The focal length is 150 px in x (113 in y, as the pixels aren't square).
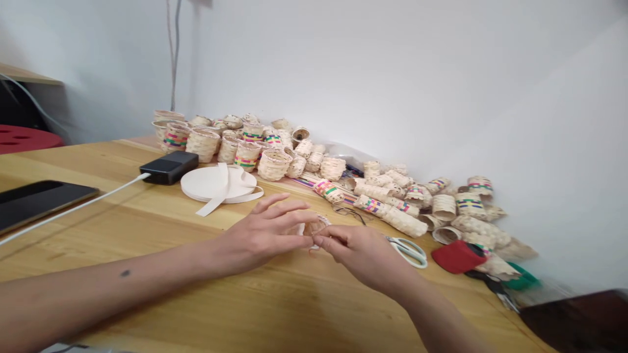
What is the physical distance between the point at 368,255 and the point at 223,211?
0.945 feet

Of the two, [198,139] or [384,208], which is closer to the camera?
[198,139]

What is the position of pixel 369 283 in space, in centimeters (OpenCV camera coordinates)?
(5.7, 14.0, 15.4)

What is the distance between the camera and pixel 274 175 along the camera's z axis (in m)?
0.466

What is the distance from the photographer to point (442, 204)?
1.664 feet

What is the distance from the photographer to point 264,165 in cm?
44.8

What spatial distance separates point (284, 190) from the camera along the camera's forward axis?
467 mm

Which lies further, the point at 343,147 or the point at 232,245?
the point at 343,147

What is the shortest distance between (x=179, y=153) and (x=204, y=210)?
234 millimetres

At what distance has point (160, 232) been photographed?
9.85 inches

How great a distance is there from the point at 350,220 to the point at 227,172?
0.380m

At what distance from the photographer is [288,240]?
0.174 m

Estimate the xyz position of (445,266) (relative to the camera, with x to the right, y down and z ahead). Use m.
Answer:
(0.323, 0.287, 0.377)

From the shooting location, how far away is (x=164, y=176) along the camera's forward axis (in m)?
0.326

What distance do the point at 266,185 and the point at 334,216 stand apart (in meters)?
0.231

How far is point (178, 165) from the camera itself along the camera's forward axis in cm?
35.2

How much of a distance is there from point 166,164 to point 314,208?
0.371m

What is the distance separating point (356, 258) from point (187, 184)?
0.376 metres

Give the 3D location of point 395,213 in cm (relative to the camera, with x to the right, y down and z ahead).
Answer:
(24.3, 14.0, 45.2)

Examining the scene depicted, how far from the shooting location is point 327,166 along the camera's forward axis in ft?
1.882

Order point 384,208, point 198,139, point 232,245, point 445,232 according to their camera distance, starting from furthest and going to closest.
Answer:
point 445,232 > point 384,208 > point 198,139 > point 232,245

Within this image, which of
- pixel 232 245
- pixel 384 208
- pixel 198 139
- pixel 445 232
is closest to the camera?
pixel 232 245
